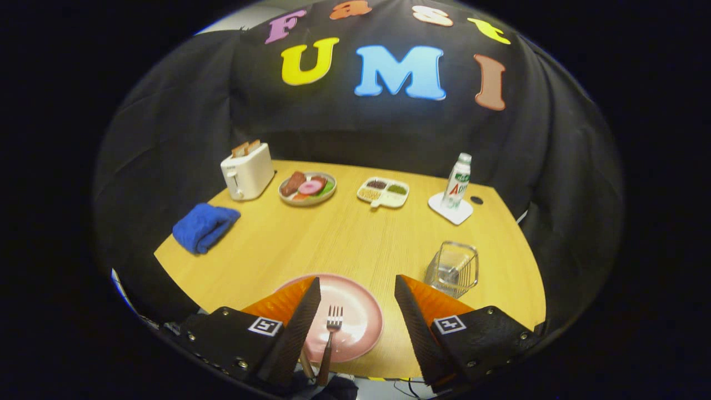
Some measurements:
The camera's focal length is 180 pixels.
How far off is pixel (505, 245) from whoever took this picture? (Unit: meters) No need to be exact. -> Looks like 0.36 meters.
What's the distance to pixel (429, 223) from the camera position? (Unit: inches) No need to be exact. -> I'd say 18 inches.
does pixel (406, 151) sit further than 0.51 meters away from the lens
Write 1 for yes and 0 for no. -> 1
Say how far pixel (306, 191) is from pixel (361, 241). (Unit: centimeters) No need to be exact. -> Roughly 25 centimeters in a straight line.
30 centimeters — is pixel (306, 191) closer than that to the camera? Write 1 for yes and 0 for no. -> 0
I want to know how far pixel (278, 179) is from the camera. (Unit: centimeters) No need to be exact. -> Around 66 centimeters.
